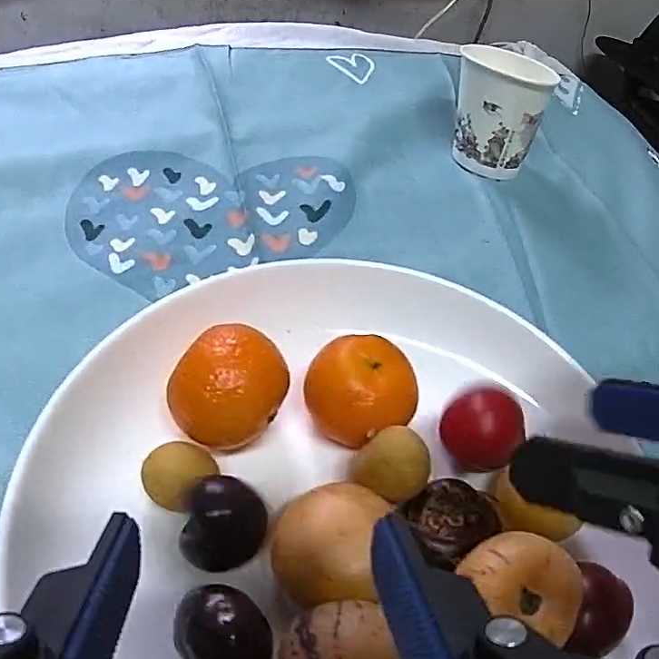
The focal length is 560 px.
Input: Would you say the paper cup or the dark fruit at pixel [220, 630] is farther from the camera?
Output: paper cup
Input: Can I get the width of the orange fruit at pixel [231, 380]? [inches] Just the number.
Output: 1.5
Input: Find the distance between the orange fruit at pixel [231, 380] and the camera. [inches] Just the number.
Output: 7.5
